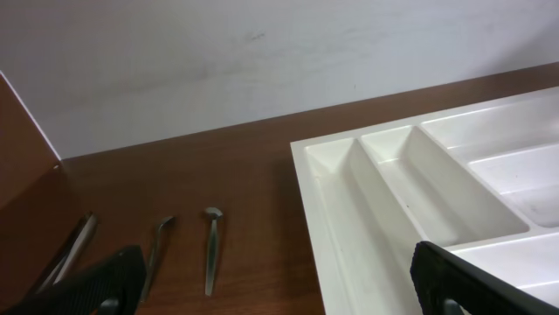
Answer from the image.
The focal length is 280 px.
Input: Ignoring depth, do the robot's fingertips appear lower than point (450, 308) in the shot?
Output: No.
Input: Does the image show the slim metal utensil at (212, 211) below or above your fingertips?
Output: In the image, the slim metal utensil at (212, 211) is above the fingertips.
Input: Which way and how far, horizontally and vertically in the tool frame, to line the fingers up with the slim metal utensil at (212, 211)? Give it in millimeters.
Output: You'd move 94 millimeters to the left and 166 millimeters down.
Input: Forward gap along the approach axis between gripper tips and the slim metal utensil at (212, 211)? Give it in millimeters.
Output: I'd say 249 millimeters.
